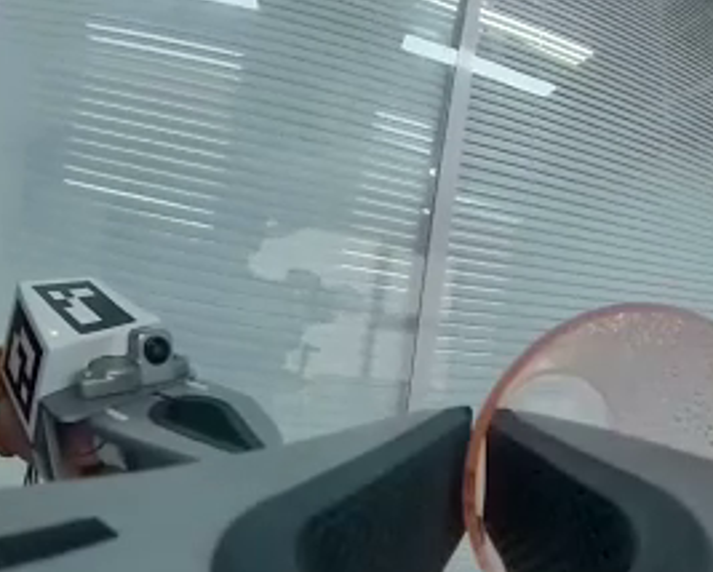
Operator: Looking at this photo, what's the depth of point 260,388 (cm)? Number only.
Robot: 64.6
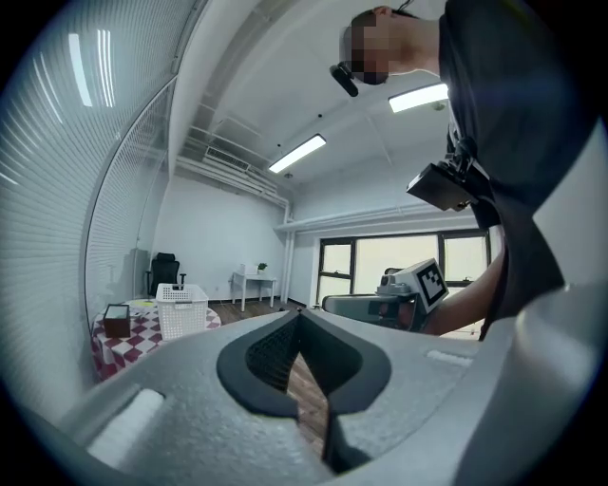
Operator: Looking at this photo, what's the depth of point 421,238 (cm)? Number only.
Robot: 229.2
